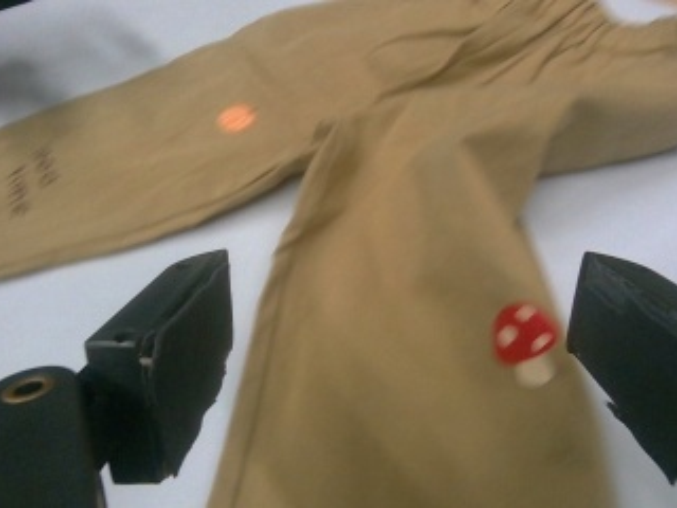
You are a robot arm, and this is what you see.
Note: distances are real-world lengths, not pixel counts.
point-to-point distance the spot at pixel column 405, row 466–the spot at pixel column 345, row 229 - 11.4 cm.
depth to the mushroom leg seen at column 405, row 350 - 18.7 cm.
depth order the spot at pixel column 354, row 307 vs the spot at pixel column 405, row 466 - farther - The spot at pixel column 354, row 307.
which farther the spot at pixel column 246, row 85 or the spot at pixel column 136, row 316 - The spot at pixel column 246, row 85.
greater camera distance (the spot at pixel column 303, row 187, the spot at pixel column 339, row 307) - The spot at pixel column 303, row 187.
the spot at pixel column 345, row 229 z distance from camera - 23.1 cm.
est. distance the spot at pixel column 246, row 85 to the mushroom leg seen at column 405, row 350 - 22.6 cm.
